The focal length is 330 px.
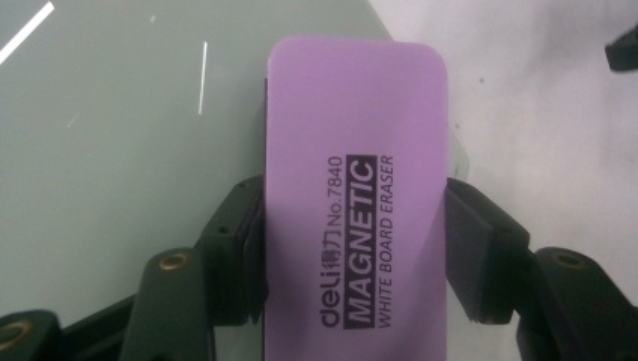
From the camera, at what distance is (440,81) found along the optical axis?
84 millimetres

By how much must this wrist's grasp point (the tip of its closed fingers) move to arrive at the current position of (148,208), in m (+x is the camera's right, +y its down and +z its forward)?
(-0.072, 0.003, 0.006)

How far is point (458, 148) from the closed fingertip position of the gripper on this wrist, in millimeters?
148

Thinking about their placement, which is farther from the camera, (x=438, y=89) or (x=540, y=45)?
(x=540, y=45)

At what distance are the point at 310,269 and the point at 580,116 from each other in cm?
23.0

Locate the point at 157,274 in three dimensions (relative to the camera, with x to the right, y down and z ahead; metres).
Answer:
(-0.030, 0.017, 0.060)

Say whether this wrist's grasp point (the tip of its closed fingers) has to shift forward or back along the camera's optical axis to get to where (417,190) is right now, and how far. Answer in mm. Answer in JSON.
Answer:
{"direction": "back", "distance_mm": 32}

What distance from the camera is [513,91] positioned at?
0.782 ft

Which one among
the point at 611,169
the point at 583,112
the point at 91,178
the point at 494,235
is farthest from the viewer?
the point at 583,112

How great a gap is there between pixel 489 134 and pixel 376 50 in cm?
17.9

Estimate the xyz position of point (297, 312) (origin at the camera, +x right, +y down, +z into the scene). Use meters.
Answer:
(-0.005, 0.031, 0.077)

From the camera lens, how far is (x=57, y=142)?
11.0 cm

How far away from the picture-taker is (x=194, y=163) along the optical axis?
127 millimetres

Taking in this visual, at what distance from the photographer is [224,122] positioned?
132mm

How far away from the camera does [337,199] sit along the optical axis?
0.079 metres

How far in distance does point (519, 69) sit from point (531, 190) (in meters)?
0.102

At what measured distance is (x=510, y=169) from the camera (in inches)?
8.33

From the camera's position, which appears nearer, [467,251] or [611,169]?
[467,251]

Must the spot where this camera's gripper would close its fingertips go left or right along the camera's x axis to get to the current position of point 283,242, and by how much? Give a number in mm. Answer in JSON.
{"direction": "left", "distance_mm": 18}

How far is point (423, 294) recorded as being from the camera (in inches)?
3.17

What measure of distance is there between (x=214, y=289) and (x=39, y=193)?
3.28 inches

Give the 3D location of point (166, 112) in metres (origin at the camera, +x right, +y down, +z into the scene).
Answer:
(-0.058, -0.026, 0.124)

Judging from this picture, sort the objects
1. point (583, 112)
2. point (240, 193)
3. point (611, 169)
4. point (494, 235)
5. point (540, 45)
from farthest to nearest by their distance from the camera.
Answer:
point (540, 45) → point (583, 112) → point (611, 169) → point (240, 193) → point (494, 235)

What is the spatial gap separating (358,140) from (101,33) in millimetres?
105

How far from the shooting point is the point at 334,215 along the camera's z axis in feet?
0.258

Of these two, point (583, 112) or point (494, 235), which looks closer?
point (494, 235)
